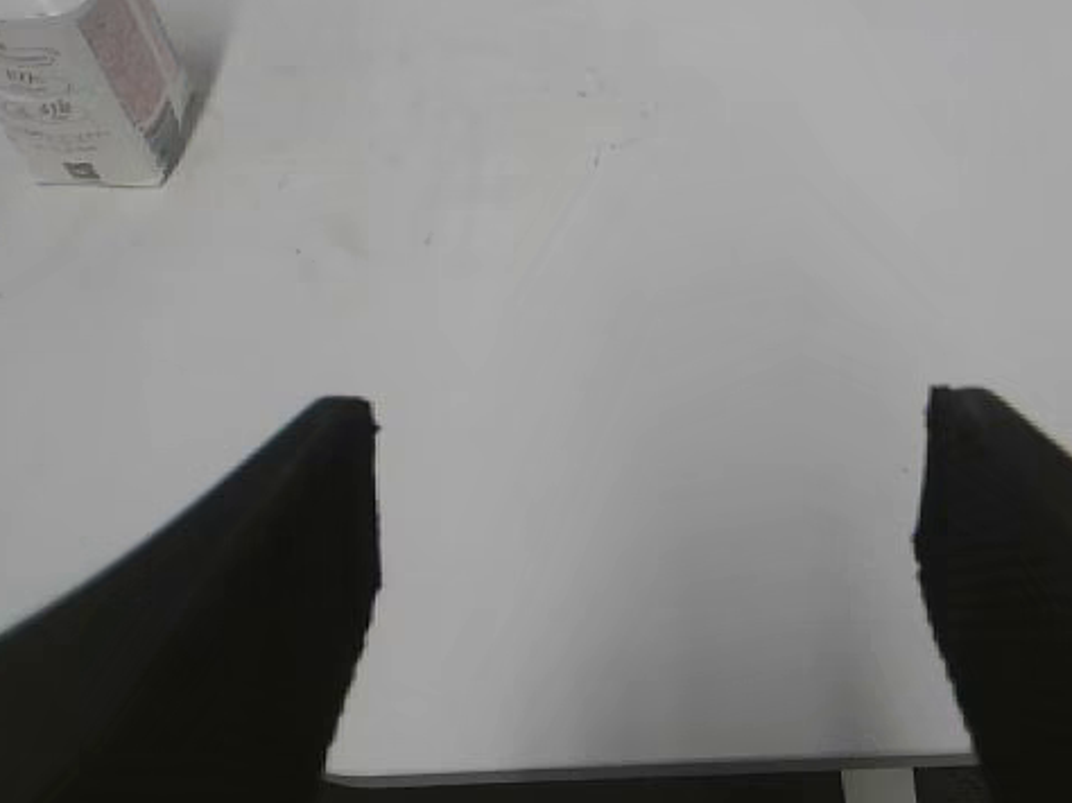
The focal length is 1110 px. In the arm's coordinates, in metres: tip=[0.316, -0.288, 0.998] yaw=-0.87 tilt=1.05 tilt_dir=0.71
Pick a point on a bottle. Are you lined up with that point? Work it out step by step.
Bottle: pixel (78, 57)
Spot straight below the gripper: below the picture
Error right in the picture ≈ -0.197 m
Error up in the picture ≈ 0.236 m
Picture right, in the arm's axes = (cos(yaw), sin(yaw)) = (cos(-0.87), sin(-0.87)) = (0.645, -0.764)
Picture up, in the arm's axes = (-sin(yaw), cos(yaw)) = (0.764, 0.645)
Move = error right × picture right + error up × picture up = -0.197 × (0.645, -0.764) + 0.236 × (0.764, 0.645) = (0.053, 0.303) m
Target = tip + move = (0.316, -0.288) + (0.053, 0.303) = (0.369, 0.015) m
Distance to move = √(0.053² + 0.303²) = 0.308 m
Lined up (within 0.02 m)? 0.308 ≥ 0.02, so no
